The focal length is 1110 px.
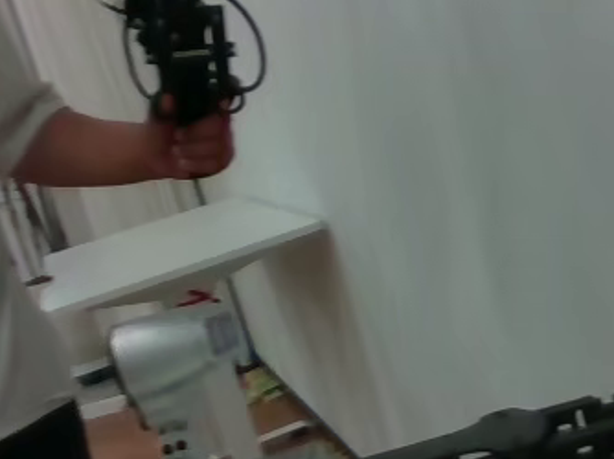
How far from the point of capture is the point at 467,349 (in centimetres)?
147.3

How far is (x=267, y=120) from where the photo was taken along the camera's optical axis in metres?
2.184

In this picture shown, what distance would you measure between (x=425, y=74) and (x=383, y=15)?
0.390ft

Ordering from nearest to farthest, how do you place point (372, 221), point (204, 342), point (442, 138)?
point (204, 342), point (442, 138), point (372, 221)

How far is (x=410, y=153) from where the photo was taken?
57.25 inches

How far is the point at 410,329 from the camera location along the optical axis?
1703 mm

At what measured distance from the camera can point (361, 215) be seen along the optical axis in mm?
1777

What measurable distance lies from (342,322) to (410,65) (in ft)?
2.824

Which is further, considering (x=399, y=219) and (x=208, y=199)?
(x=208, y=199)

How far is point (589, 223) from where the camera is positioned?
3.421 ft

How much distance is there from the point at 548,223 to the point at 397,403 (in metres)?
0.849

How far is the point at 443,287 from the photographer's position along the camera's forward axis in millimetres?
1497

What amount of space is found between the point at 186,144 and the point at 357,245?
83.4 centimetres

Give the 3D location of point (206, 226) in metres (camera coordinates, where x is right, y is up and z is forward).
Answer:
(-0.215, 0.005, 2.430)

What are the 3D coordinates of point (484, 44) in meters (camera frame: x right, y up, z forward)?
(0.182, 0.190, 1.149)

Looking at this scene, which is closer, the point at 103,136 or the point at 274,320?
the point at 103,136

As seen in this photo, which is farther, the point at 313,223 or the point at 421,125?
the point at 313,223

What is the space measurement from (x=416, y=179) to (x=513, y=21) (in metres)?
0.422

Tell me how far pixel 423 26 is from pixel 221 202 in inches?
59.05

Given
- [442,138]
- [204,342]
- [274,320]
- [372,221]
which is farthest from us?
[274,320]

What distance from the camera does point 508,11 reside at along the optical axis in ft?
3.526

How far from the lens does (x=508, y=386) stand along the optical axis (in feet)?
4.505

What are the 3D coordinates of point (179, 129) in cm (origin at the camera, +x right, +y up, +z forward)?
(-11.7, 9.2, 105.3)
